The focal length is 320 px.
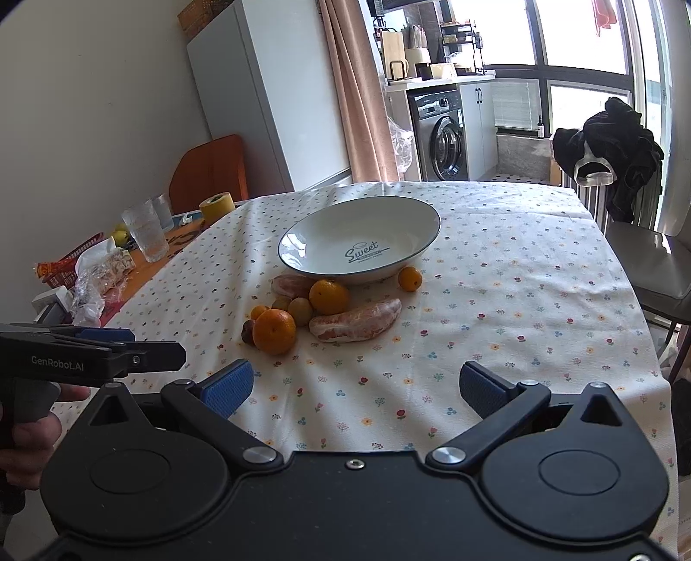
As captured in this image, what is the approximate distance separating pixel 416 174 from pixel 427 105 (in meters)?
0.432

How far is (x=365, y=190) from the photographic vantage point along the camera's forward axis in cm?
62.1

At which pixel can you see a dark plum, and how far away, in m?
[247, 332], 0.307 m

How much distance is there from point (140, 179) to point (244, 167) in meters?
0.524

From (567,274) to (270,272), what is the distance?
0.372m

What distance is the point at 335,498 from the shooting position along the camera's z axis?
46mm

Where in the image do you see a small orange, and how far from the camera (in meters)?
(409, 278), 0.328 meters

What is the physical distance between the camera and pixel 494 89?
7.316 ft

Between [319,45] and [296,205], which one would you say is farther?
[319,45]

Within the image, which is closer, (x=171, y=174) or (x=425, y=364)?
(x=425, y=364)

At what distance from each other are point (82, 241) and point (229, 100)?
86.9cm

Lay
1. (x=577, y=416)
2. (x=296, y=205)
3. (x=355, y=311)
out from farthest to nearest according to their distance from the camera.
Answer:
(x=296, y=205) > (x=355, y=311) > (x=577, y=416)

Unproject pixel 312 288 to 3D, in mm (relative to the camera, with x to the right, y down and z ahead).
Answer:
(-41, 4, 317)

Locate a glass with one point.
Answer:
(146,235)

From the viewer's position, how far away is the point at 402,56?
4.919ft

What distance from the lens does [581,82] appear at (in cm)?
167.0

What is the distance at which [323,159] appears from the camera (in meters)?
1.240

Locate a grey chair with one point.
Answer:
[648,263]

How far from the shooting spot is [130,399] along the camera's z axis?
0.068 meters

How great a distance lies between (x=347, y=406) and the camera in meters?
0.237

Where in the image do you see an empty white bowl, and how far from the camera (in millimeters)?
(415,215), 422 millimeters

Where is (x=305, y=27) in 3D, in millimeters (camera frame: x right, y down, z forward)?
(-196, -1020, 962)
